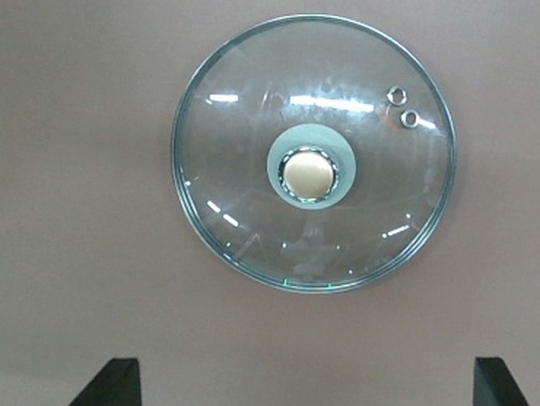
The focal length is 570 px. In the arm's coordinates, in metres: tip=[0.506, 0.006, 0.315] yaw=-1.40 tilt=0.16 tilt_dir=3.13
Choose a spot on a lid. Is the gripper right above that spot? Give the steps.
Lid: at (310, 175)
Where the gripper would land: (341, 148)
Gap right in the picture ~ -0.023 m
Gap up in the picture ~ -0.016 m
Picture right, in the arm's axes = (cos(yaw), sin(yaw)) = (cos(-1.40), sin(-1.40)) = (0.170, -0.985)
Picture up, in the arm's axes = (-sin(yaw), cos(yaw)) = (0.985, 0.170)
Move = gap right * picture right + gap up * picture up = -0.023 * (0.170, -0.985) + (-0.016) * (0.985, 0.170) = (-0.020, 0.020) m
New position = tip + move = (0.506, 0.006) + (-0.020, 0.020) = (0.486, 0.026) m
Distance to move = sqrt((-0.020)**2 + 0.020**2) = 0.028 m
Lined up (within 0.02 m)? 0.028 >= 0.02, so no
